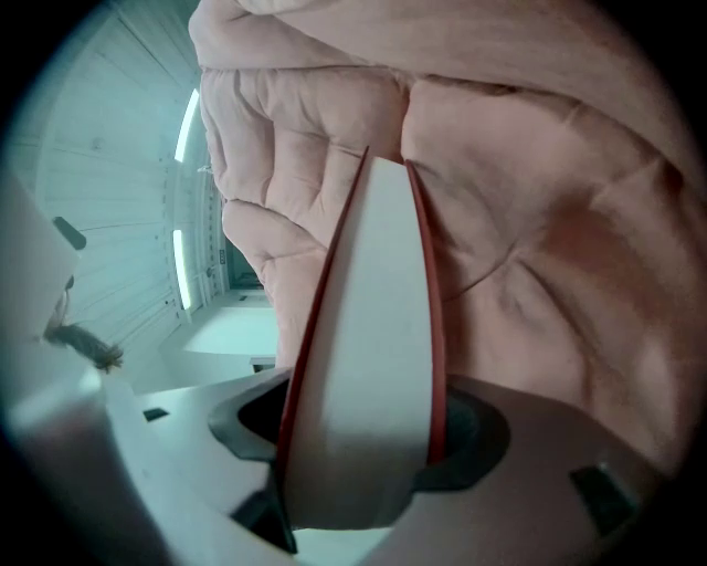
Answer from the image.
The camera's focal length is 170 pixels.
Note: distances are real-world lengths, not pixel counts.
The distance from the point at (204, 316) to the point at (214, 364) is 112 centimetres.
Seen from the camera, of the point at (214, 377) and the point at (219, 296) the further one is the point at (219, 296).
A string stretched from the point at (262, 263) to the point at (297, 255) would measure 11 centimetres.
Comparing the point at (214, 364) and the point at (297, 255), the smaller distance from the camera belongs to the point at (297, 255).
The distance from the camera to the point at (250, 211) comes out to 40 centimetres.
